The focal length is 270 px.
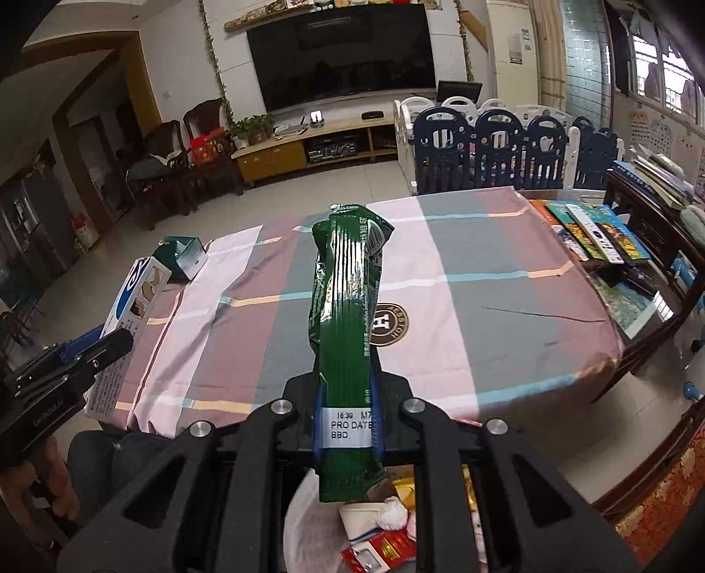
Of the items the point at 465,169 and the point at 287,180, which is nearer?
the point at 465,169

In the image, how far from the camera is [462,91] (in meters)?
1.942

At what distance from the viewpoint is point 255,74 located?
6.305 ft

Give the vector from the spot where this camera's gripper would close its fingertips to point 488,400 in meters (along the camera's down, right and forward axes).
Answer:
(0.101, 0.165, 0.145)

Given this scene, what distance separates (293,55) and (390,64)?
912 millimetres

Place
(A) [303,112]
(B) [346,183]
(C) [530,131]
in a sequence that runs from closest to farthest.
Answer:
(C) [530,131] < (B) [346,183] < (A) [303,112]

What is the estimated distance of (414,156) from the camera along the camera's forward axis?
1427 mm

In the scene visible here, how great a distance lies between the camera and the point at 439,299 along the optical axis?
40.4cm

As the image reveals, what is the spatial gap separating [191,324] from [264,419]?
47.7 centimetres

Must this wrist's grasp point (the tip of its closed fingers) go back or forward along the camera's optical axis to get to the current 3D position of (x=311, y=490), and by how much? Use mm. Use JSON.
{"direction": "forward", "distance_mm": 95}

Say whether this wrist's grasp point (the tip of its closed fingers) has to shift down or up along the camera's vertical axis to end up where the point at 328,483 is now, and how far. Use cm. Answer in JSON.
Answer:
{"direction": "down", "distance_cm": 3.5}

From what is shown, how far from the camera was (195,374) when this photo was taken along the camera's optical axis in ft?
1.208

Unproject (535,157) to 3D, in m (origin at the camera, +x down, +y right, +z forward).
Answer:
(-0.833, 1.204, 1.305)

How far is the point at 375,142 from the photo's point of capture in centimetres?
216.3

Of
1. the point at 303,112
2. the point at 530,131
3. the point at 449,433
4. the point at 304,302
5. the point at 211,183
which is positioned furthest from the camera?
the point at 211,183

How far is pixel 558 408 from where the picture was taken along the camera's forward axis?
25.2 centimetres

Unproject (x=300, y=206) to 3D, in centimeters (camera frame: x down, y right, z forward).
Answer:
(-57.4, -35.5, 188.7)

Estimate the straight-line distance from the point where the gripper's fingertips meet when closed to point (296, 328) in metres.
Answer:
0.296

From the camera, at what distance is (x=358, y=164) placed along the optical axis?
2320 millimetres

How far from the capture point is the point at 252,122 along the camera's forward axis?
6.640 ft

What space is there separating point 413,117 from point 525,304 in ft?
5.018

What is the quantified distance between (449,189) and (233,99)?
7.459ft

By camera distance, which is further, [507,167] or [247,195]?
[247,195]

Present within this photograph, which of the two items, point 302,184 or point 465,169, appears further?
point 302,184

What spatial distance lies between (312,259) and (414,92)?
2.512m

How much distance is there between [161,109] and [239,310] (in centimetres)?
323.9

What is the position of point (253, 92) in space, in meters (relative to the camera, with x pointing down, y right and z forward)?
(-1.913, -0.952, 2.057)
